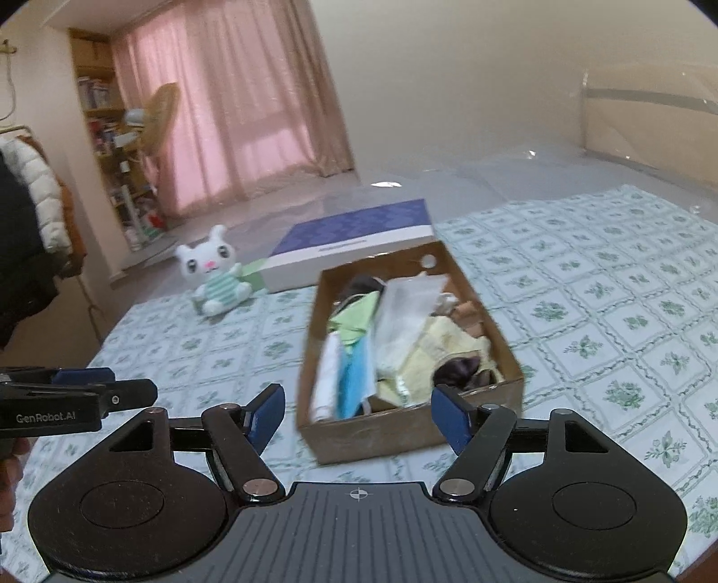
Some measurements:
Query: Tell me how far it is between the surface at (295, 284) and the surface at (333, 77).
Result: 40.9 inches
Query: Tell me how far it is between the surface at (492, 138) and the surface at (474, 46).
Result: 18.0 inches
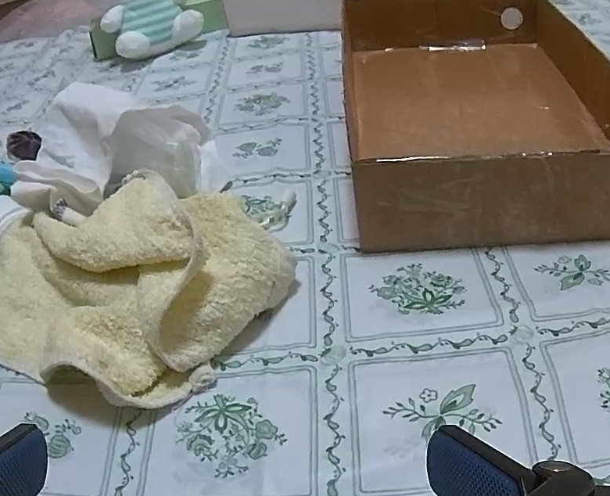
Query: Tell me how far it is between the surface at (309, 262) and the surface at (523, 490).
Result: 10.3 inches
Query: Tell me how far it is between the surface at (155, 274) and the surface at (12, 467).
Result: 7.2 inches
